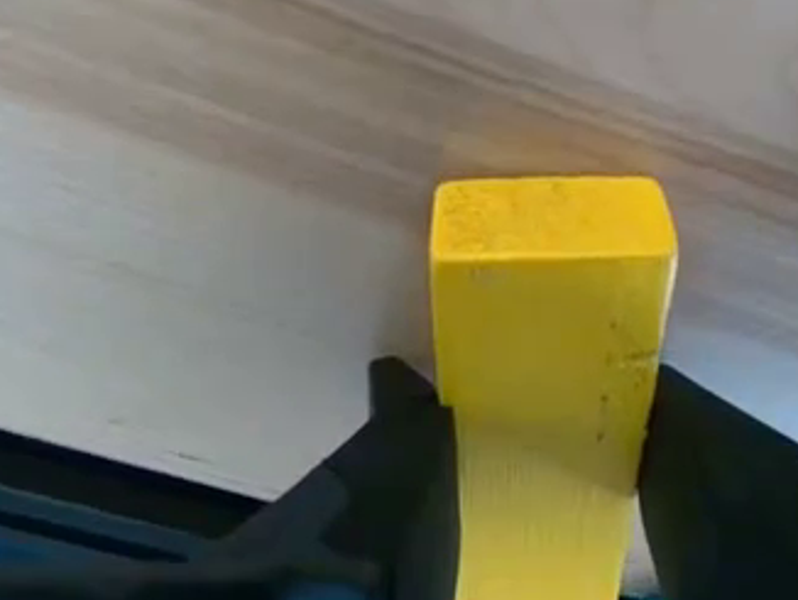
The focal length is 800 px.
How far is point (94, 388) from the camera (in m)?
0.13
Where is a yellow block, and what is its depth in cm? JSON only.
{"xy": [556, 246], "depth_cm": 7.8}
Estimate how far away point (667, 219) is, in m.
0.08
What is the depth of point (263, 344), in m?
0.12
